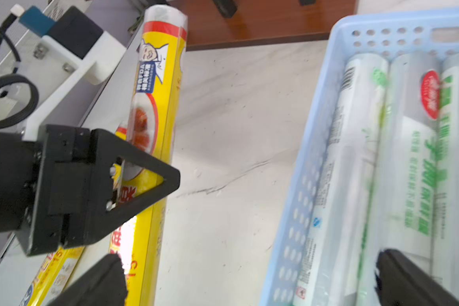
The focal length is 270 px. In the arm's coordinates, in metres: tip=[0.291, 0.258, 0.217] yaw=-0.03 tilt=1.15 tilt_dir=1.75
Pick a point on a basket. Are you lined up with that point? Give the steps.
Basket: pixel (456, 27)
Where the gripper would land if lowered straight down: (333, 298)
Gap right in the image ≈ 0.157 m
Gap up in the image ≈ 0.198 m
Image right, in the arm's axes = (cos(yaw), sin(yaw)) = (cos(-0.03), sin(-0.03)) = (1.000, -0.030)
Image up, in the arm's axes = (-sin(yaw), cos(yaw)) = (0.030, 1.000)
Move = gap right × image right + gap up × image up = 0.157 × (1.000, -0.030) + 0.198 × (0.030, 1.000) = (0.163, 0.193) m
New position = tip + move = (0.291, 0.258) + (0.163, 0.193) = (0.454, 0.451) m
Distance to move = √(0.163² + 0.193²) = 0.253 m
Lined up (within 0.02 m)? 0.253 ≥ 0.02, so no
